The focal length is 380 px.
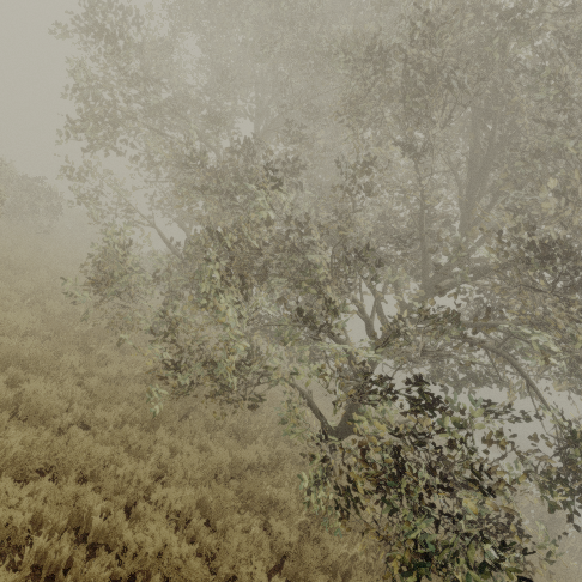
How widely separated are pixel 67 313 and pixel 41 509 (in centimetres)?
789

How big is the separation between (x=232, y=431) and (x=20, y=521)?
6.36 m

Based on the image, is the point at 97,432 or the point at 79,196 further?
the point at 79,196

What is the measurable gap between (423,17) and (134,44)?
8557 millimetres

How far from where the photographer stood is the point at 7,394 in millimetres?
6273

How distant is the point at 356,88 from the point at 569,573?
1633 centimetres

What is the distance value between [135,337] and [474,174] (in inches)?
399

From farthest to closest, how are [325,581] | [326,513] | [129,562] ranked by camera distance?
[325,581]
[326,513]
[129,562]

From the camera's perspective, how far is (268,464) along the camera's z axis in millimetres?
9697

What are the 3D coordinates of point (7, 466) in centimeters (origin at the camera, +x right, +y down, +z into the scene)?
(-391, 239, 523)

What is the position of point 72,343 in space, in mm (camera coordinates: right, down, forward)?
(-5621, 1294, 9589)

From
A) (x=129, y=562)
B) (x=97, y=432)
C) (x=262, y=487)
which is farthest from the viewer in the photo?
(x=262, y=487)

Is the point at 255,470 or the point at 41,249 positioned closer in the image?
the point at 255,470

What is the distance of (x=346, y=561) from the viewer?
7691 mm

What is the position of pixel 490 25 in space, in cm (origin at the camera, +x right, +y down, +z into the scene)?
(345, -464, 655)

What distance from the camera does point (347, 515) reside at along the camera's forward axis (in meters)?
6.03

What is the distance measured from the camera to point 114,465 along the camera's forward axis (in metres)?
6.08

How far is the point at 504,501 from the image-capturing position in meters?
6.43

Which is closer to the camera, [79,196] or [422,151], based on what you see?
[422,151]

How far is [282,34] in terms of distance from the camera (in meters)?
10.5

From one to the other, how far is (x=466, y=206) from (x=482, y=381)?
4.10 m

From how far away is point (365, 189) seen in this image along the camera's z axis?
295 inches

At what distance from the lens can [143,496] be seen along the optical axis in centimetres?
653
